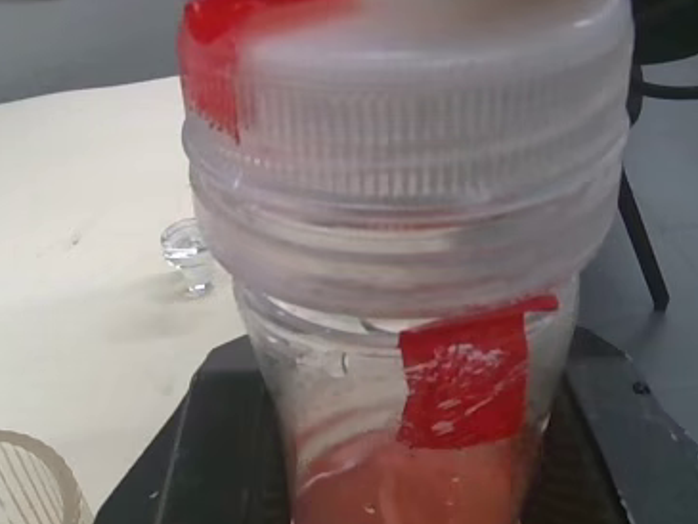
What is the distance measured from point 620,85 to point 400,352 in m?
0.027

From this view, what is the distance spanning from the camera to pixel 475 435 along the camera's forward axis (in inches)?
2.58

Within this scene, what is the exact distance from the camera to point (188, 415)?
68 millimetres

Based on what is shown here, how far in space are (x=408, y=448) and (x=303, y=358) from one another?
12mm

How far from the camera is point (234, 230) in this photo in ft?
0.198

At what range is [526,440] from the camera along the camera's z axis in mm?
69

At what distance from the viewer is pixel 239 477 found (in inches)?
2.43

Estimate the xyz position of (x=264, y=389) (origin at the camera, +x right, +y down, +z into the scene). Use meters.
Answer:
(-0.008, 0.012, 0.071)

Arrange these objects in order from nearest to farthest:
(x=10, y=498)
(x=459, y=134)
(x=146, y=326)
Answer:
(x=459, y=134), (x=10, y=498), (x=146, y=326)

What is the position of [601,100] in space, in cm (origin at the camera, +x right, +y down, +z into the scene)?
(1.9, -1.2, 5.8)

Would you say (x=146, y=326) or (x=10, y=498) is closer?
(x=10, y=498)

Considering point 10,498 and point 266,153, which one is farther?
point 10,498

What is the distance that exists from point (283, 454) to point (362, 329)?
1.9cm

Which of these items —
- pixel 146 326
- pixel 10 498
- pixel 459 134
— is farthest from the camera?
pixel 146 326

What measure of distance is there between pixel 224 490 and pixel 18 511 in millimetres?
156

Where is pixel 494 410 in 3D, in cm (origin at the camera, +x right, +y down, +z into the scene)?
(1.2, 1.3, 6.5)

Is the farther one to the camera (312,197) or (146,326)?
(146,326)

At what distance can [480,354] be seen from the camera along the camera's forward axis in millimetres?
61

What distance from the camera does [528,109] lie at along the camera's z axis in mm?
55

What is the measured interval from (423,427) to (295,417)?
0.47 inches

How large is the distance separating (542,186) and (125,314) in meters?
0.328

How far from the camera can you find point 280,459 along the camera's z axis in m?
0.071

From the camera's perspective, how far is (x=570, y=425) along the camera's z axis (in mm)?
66
